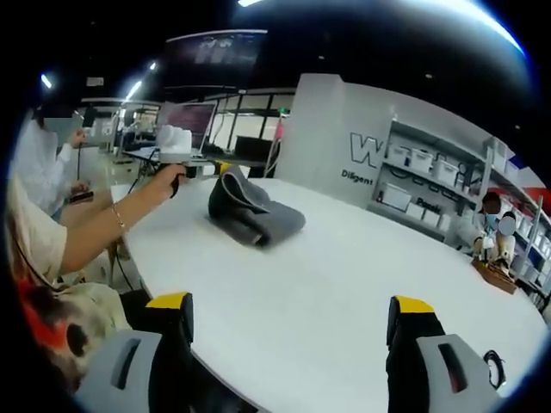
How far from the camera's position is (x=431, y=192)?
2.034 m

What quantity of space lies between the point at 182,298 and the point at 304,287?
23.9 cm

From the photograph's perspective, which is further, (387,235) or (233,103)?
(233,103)

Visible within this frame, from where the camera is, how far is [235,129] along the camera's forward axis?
409.7 centimetres

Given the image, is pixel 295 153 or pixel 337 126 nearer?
pixel 337 126

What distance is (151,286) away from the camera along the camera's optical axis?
195 millimetres

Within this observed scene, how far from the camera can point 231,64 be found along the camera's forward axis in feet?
1.817

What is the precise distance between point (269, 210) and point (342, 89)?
9.839 feet

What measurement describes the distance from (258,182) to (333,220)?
22.26 inches

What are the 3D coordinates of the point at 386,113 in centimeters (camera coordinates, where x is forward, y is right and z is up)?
(218.6, 157.9, 157.4)

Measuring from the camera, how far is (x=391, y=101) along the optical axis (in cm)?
209.4

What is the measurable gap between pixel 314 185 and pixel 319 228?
2.431 m

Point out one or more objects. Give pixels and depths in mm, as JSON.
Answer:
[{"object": "white tabletop", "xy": [344, 292], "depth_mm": 300}, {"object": "grey towel", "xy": [251, 209], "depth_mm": 409}]

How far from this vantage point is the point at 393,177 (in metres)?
2.310

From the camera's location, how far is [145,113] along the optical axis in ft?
11.795

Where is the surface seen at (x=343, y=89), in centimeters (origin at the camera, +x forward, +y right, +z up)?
(240.2, 97.9, 209.7)

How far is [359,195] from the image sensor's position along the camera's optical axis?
2.642 metres

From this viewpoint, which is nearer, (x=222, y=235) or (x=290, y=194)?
(x=222, y=235)
